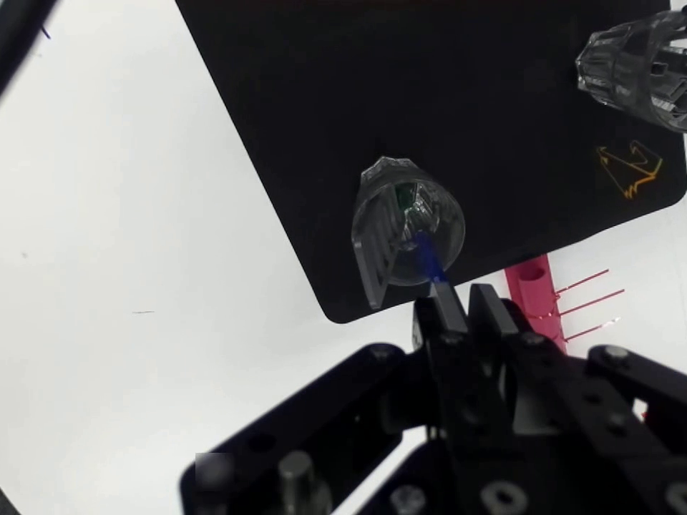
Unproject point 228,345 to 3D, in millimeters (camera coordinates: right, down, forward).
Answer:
(-117, 91, 540)

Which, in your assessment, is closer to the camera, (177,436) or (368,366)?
(368,366)

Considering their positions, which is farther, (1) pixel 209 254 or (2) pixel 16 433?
(2) pixel 16 433

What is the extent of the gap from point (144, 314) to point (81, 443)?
181 mm

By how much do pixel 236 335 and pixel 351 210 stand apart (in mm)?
177

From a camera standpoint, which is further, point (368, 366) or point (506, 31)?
point (506, 31)

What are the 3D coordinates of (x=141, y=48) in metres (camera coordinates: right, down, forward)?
(-0.161, -0.168, 0.429)

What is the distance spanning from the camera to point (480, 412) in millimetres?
93

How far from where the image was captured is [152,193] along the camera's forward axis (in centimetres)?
47.6

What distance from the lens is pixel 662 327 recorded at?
542mm

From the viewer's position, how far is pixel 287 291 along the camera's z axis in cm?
51.7

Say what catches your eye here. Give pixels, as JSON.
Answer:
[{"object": "grey slab", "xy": [373, 266]}]

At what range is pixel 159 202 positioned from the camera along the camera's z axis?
0.479 m

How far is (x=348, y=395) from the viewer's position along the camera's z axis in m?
0.103

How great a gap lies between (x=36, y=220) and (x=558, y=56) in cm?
47.9

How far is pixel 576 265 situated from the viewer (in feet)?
1.674

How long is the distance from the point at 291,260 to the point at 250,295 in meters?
0.057

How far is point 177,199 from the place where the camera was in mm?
479
